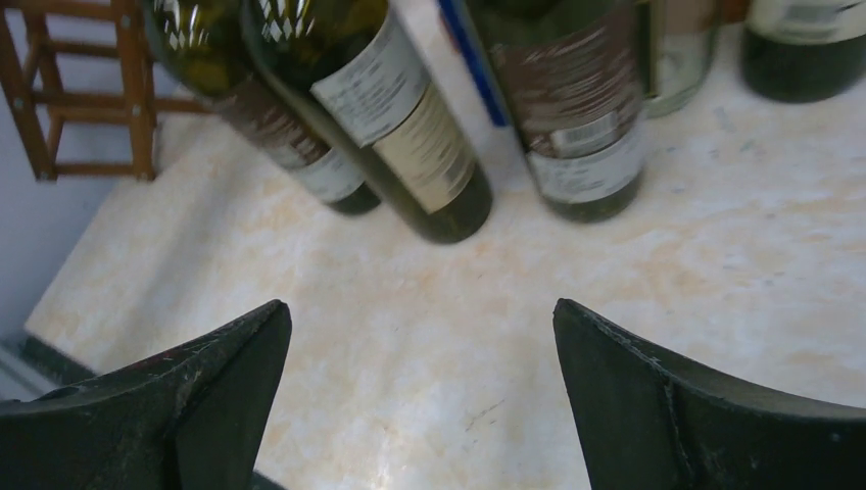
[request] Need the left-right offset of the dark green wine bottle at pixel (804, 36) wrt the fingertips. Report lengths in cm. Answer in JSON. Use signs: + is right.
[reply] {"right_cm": 21.1}
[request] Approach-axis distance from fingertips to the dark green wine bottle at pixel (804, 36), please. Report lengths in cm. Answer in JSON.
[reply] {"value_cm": 16.6}
